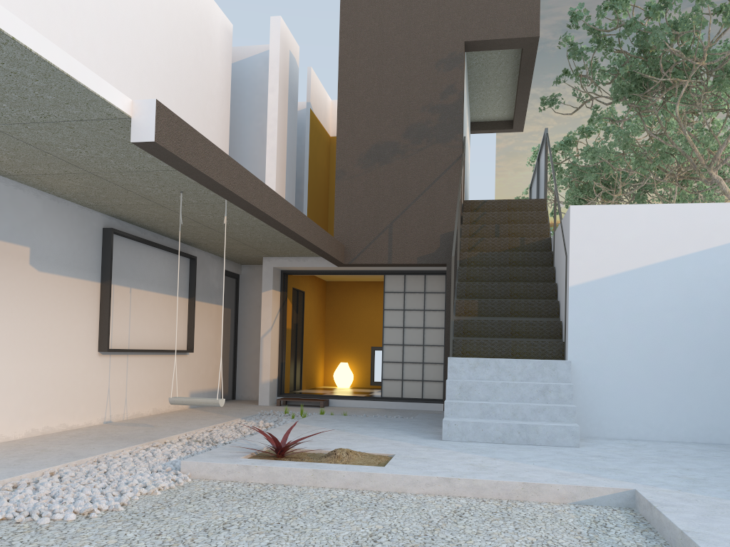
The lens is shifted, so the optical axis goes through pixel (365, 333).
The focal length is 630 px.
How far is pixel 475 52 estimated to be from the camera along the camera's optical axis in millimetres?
9192

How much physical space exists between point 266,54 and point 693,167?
21.9 feet

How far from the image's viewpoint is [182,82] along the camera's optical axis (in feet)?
26.7

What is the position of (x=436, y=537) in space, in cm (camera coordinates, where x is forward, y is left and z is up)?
(300, -34, -98)

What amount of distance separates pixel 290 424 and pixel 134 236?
2.71 m

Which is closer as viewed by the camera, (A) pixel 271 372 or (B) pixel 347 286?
(A) pixel 271 372

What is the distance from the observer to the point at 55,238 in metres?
5.80

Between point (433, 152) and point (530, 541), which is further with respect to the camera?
point (433, 152)

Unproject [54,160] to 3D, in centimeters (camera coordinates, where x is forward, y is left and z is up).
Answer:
(467, 230, 128)

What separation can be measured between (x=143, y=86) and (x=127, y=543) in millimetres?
6007

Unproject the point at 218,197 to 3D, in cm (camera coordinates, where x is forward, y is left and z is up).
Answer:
(569, 132, 122)

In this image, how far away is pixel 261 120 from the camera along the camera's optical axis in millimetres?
10246

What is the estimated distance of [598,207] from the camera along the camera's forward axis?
6.09m

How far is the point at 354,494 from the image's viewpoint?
12.7ft

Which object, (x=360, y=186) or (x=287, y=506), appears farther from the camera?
(x=360, y=186)

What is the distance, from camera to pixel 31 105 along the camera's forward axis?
3.59m

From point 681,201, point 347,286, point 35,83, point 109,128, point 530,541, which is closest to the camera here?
point 530,541

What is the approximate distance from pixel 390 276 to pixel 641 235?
408 cm

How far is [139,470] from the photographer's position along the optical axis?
14.1ft

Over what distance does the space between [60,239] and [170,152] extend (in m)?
2.53

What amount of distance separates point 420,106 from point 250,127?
3124 mm

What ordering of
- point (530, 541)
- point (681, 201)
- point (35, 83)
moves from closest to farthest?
point (530, 541)
point (35, 83)
point (681, 201)

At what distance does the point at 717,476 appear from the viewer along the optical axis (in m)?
4.15
